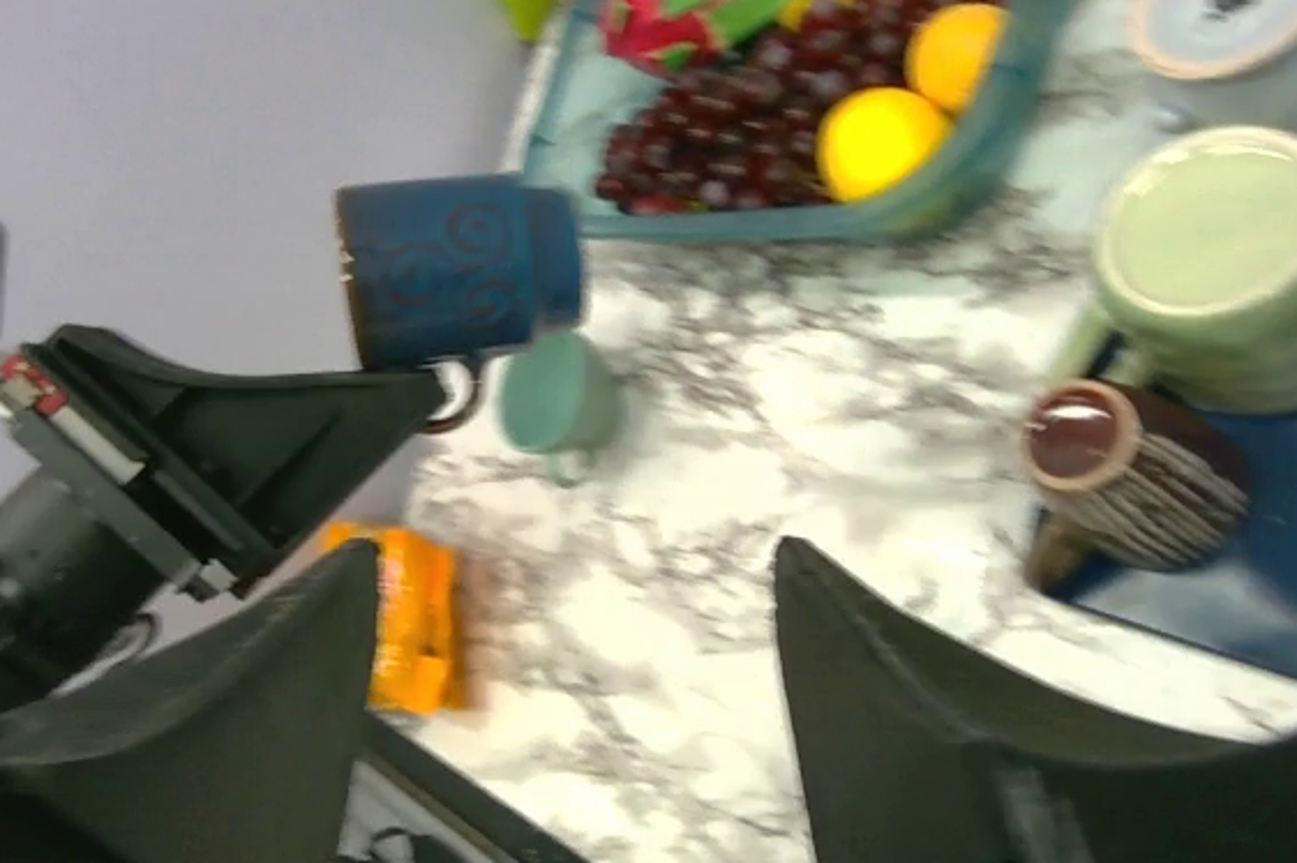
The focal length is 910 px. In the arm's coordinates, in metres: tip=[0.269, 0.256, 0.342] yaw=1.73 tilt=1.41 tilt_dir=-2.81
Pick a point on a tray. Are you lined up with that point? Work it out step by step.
Tray: pixel (1265, 605)
Spot straight below the gripper: (1179, 746)
Error right in the image: about 0.043 m
Error up in the image: about 0.047 m
Image right, in the arm's axes = (cos(yaw), sin(yaw)) = (cos(1.73), sin(1.73)) = (-0.159, 0.987)
Image up, in the arm's axes = (-sin(yaw), cos(yaw)) = (-0.987, -0.159)
Move = error right * image right + error up * image up = 0.043 * (-0.159, 0.987) + 0.047 * (-0.987, -0.159) = (-0.053, 0.035) m
New position = tip + move = (0.269, 0.256) + (-0.053, 0.035) = (0.216, 0.291) m
Length of the move = sqrt((-0.053)^2 + 0.035^2) = 0.064 m
Lined up (within 0.02 m)? 0.064 >= 0.02, so no
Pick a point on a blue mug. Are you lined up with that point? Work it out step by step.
Blue mug: pixel (460, 266)
Spot straight below the gripper: (1179, 746)
Error right in the image: about -0.094 m
Error up in the image: about 0.131 m
Image right, in the arm's axes = (cos(yaw), sin(yaw)) = (cos(1.73), sin(1.73)) = (-0.159, 0.987)
Image up, in the arm's axes = (-sin(yaw), cos(yaw)) = (-0.987, -0.159)
Move = error right * image right + error up * image up = -0.094 * (-0.159, 0.987) + 0.131 * (-0.987, -0.159) = (-0.114, -0.114) m
New position = tip + move = (0.269, 0.256) + (-0.114, -0.114) = (0.155, 0.142) m
Length of the move = sqrt((-0.114)^2 + (-0.114)^2) = 0.161 m
Lined up (within 0.02 m)? 0.161 >= 0.02, so no
